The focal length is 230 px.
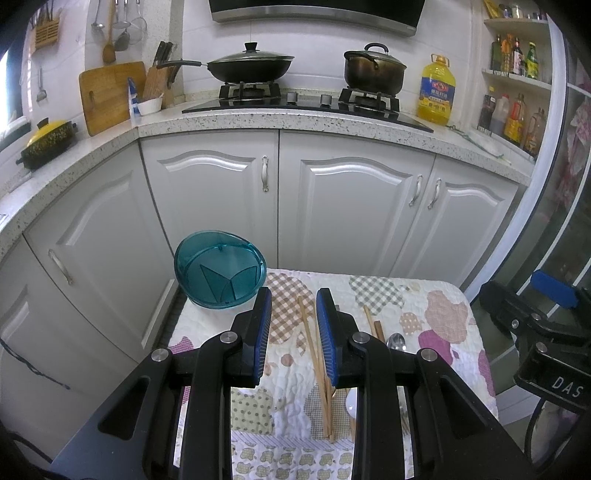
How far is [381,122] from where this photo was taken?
20.18 inches

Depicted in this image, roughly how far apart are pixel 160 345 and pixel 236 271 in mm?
713

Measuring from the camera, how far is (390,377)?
5.7cm

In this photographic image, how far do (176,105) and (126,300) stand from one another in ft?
2.784

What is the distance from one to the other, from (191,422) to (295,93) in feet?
2.277

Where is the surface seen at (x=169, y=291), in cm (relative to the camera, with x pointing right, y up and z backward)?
(-52.6, -21.4, -85.5)

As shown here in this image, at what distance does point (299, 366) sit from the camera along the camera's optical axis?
1.006 ft

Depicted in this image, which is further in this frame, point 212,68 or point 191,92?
point 191,92

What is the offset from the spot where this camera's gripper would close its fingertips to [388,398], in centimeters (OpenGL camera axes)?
(2.8, -1.0, 8.1)

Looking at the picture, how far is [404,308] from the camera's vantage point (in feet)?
1.271

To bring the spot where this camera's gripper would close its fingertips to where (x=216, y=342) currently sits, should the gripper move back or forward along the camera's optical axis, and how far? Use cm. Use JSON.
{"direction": "back", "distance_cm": 5.6}

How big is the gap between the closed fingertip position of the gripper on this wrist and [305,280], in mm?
310

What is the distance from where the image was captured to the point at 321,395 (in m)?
0.269

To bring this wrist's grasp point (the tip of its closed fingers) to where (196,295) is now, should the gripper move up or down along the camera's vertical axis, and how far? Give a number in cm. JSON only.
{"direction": "down", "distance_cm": 3.8}

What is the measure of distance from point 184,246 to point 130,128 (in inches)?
20.80

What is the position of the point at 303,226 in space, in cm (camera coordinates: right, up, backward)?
(3.5, 4.8, -73.3)

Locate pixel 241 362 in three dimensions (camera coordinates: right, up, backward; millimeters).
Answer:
(-18, -43, -71)

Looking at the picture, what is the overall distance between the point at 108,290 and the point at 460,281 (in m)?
1.399

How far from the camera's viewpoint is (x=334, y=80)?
33.88 inches

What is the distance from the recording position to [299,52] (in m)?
0.780

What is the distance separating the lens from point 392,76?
55.7 cm

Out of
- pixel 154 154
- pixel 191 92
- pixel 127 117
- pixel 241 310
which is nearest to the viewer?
pixel 241 310

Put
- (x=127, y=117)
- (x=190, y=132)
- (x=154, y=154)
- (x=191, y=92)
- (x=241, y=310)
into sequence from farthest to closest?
(x=191, y=92) > (x=127, y=117) > (x=154, y=154) > (x=190, y=132) > (x=241, y=310)

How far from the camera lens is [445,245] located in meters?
0.731

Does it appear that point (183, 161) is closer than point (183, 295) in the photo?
Yes

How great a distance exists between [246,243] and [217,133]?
1.262ft
